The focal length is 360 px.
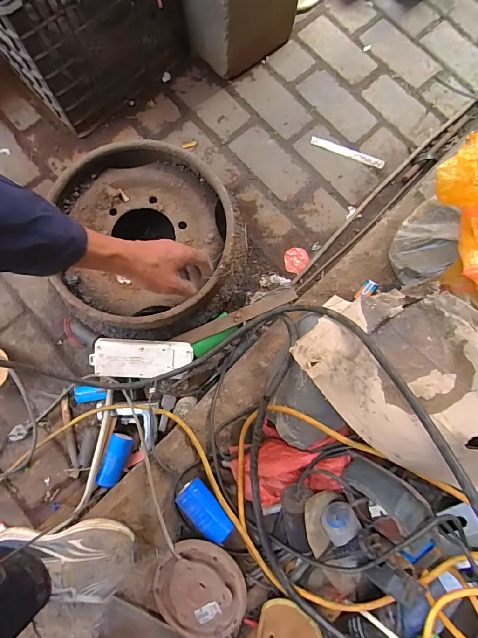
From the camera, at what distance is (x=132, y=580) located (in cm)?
60.0

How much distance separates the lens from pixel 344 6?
105.3cm

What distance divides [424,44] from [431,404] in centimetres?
109.6

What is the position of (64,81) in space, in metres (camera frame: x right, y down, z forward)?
(-0.397, -0.542, 0.825)

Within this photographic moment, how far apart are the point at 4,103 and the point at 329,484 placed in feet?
4.03

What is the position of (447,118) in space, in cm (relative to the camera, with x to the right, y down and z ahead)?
(56.7, -54.7, 98.5)

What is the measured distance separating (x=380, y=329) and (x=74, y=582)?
598 mm

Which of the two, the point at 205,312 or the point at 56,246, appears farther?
the point at 205,312

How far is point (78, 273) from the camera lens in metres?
0.75

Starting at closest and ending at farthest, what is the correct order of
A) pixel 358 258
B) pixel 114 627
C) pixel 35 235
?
pixel 35 235 < pixel 114 627 < pixel 358 258

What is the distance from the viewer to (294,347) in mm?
564

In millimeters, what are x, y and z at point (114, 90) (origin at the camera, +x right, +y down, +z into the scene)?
(-310, -570, 903)

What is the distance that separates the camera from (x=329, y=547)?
1.827ft

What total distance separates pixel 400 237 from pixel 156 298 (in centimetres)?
49.9

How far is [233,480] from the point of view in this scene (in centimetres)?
61.4

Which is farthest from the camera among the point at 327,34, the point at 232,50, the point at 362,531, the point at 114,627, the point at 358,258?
the point at 327,34

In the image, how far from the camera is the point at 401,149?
3.184 feet

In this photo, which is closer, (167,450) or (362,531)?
(362,531)

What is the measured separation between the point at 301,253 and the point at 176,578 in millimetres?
704

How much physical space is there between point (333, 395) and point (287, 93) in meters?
0.86

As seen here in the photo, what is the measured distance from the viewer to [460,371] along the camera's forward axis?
1.591 ft

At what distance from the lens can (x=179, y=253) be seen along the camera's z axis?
480 mm

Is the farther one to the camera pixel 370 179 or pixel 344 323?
pixel 370 179
